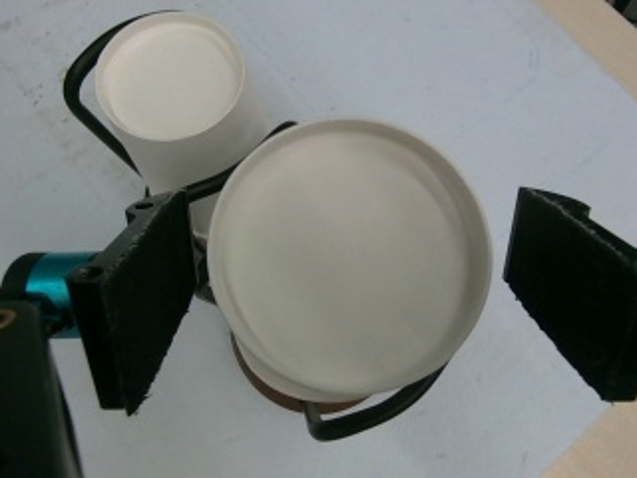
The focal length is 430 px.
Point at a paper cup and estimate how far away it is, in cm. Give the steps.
Pixel: (180, 104)
Edge pixels: (114, 128), (244, 63)
Size in the image = √((244 − 114)² + (128 − 63)²) = 145 px
Actual size ≈ 5.1 cm
Distance = focal length × actual size / size in the image = 430 × 5.1 / 145 = 15.1 cm
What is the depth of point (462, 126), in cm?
31.8
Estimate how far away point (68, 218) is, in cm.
29.1
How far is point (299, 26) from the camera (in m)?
0.336
